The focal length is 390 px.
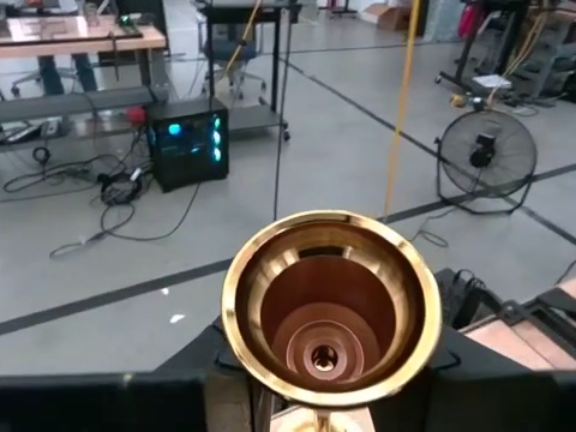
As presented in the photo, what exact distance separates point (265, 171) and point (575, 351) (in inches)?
91.61

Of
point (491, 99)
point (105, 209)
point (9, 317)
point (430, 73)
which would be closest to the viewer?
point (9, 317)

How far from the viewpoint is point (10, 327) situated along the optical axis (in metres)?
1.60

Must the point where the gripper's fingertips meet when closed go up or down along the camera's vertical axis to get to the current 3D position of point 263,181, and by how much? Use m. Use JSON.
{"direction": "up", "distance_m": 0.256}

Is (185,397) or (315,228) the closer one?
(185,397)

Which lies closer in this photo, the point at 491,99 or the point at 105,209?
the point at 105,209

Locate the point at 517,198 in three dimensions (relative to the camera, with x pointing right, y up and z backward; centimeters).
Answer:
(154.0, 11.6, -265.6)

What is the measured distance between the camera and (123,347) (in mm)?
1557

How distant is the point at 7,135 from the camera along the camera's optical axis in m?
2.42

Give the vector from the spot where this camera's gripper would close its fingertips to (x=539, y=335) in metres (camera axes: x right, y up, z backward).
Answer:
(0.402, -0.174, -0.530)

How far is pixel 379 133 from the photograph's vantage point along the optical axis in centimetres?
340.7

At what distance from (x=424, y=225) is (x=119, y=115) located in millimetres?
2154

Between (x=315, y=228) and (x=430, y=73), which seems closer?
(x=315, y=228)

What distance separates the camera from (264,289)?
7.9 centimetres

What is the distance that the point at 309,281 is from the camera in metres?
0.08

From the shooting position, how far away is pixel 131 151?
8.785 feet

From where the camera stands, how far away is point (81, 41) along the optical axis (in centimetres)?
203.2

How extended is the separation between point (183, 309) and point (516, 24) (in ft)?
14.39

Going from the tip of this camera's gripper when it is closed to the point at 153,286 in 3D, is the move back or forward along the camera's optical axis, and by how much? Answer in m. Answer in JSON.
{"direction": "forward", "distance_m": 1.741}

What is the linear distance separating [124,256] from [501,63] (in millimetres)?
4425

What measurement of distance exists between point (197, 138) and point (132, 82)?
0.92 meters

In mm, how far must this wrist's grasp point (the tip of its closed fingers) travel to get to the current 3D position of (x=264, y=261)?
35

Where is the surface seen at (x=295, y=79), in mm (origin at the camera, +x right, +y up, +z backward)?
(82, 1552, -4444)

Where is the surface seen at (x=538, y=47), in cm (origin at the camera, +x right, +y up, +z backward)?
(260.7, 176.1, -413.9)

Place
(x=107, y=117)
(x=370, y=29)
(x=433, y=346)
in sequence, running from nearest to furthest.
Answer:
(x=433, y=346)
(x=107, y=117)
(x=370, y=29)

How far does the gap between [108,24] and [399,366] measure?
2771 mm

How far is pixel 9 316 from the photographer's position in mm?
1644
